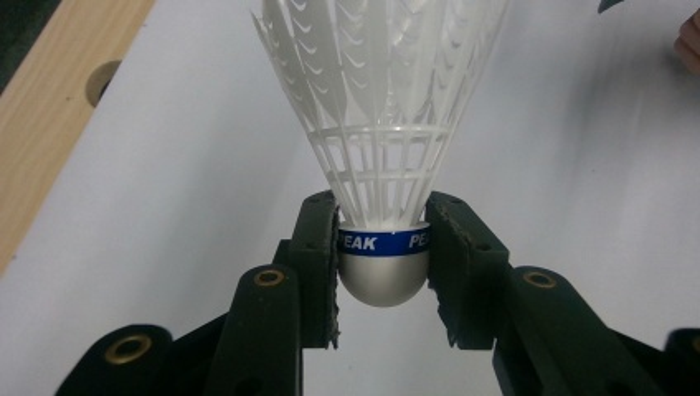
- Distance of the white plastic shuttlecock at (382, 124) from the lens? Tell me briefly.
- The white plastic shuttlecock at (382, 124) lies at roughly 7.0 centimeters from the camera.
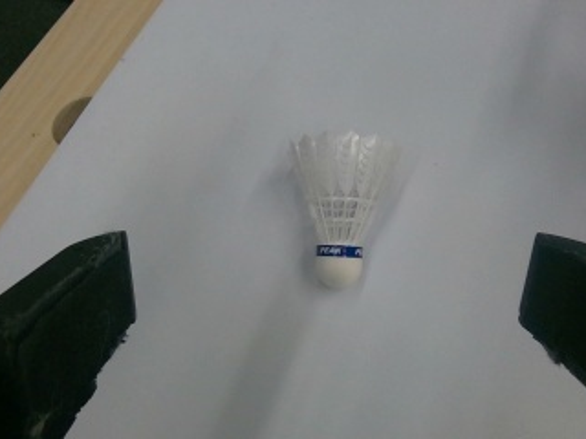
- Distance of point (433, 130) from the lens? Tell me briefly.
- Point (433, 130) lies at roughly 26.9 centimeters from the camera.
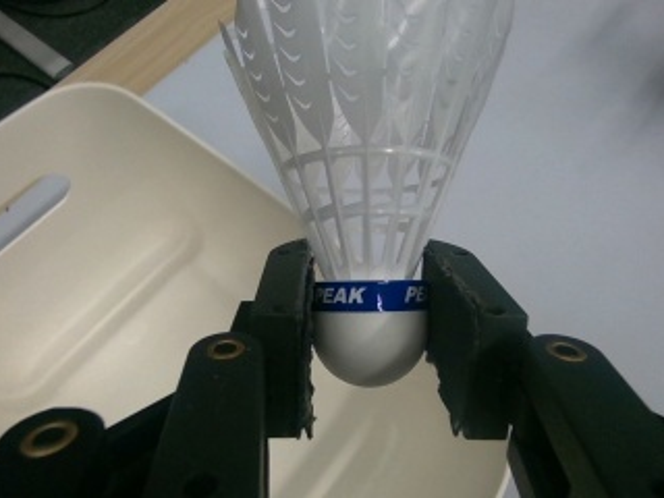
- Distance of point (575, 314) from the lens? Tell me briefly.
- Point (575, 314) lies at roughly 32.8 centimeters from the camera.
